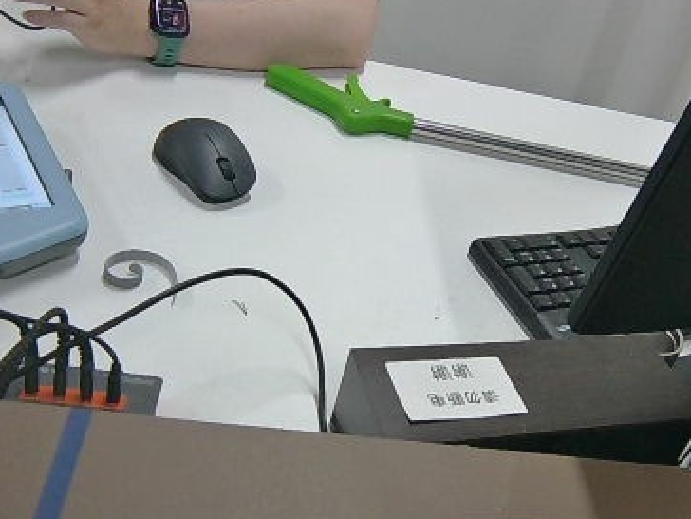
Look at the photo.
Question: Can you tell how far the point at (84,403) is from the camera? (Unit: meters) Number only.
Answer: 0.520

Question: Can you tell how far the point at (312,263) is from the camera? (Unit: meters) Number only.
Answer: 0.719

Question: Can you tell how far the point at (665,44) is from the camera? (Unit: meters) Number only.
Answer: 2.024

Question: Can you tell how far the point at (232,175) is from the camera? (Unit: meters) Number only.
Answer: 0.758

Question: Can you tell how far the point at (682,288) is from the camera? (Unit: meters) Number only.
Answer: 0.490

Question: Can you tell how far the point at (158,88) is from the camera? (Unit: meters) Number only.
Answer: 0.892

